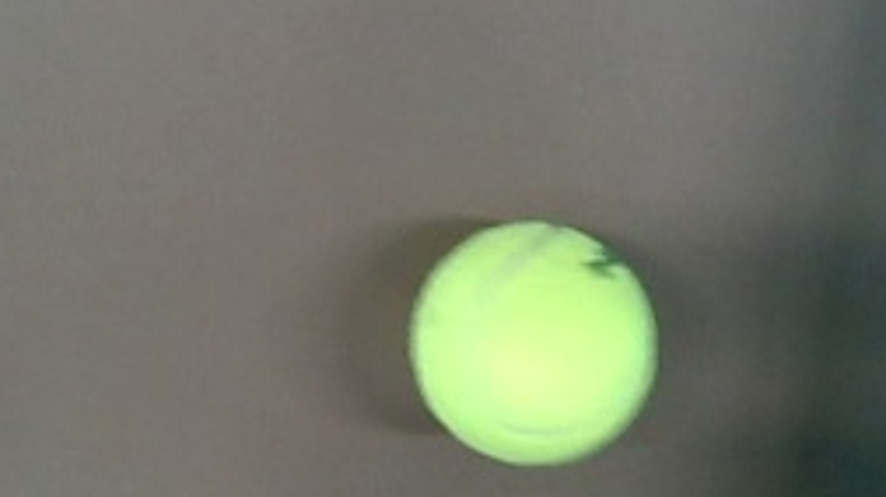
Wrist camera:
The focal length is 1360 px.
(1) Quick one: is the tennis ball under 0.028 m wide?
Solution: No
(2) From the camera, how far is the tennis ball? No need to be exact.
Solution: 0.35 m
